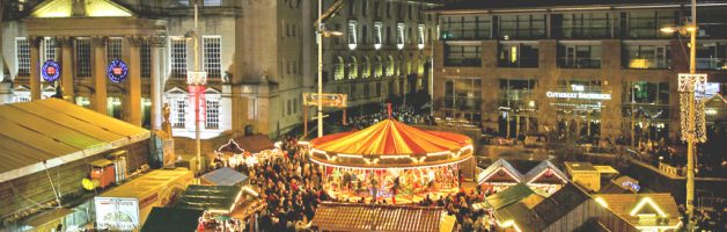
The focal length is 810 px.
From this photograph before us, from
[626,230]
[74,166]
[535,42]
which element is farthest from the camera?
[535,42]

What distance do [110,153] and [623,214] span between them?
20.9 m

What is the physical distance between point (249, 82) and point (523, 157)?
20768 mm

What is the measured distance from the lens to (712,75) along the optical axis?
48719 millimetres

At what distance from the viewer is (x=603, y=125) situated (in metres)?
51.9

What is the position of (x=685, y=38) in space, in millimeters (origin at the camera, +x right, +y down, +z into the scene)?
(20012, -4778, 50125)

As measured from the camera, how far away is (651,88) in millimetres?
51406

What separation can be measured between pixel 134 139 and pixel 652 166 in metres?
24.6

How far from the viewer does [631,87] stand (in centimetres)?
5178

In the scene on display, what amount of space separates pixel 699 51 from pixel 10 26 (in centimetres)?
4934

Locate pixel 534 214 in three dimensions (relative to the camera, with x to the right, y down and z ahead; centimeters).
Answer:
(498, 285, 2353)

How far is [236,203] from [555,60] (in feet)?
101

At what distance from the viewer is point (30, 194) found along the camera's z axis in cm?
2841

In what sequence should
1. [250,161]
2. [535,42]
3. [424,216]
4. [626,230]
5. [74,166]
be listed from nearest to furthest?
[626,230], [424,216], [74,166], [250,161], [535,42]

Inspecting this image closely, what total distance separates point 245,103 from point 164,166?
18468mm

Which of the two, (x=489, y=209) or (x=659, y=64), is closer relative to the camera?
(x=489, y=209)

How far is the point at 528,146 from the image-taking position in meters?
45.8

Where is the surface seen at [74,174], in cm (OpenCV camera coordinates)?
(-1128, 228, 3153)

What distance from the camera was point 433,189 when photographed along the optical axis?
3656 centimetres

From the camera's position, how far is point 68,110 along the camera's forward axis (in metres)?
37.2

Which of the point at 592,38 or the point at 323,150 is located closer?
the point at 323,150

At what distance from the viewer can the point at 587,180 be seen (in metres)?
35.2

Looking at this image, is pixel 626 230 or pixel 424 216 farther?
pixel 424 216
